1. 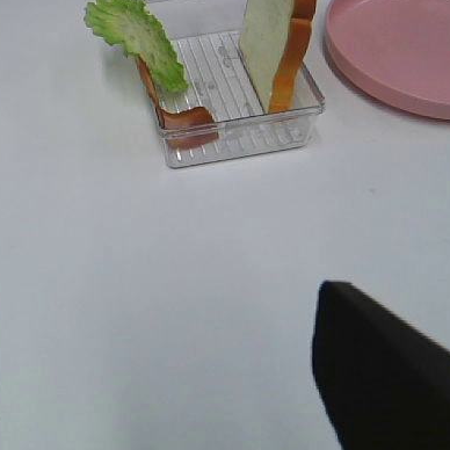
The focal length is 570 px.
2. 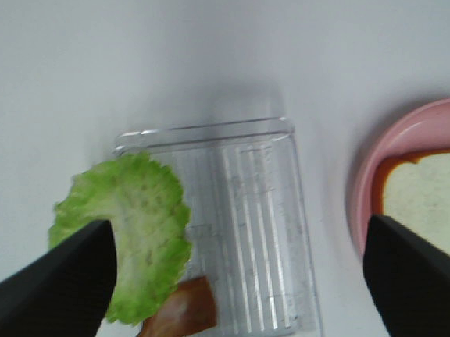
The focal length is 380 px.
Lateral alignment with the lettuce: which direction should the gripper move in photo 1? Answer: left
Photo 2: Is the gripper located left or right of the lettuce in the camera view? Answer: right
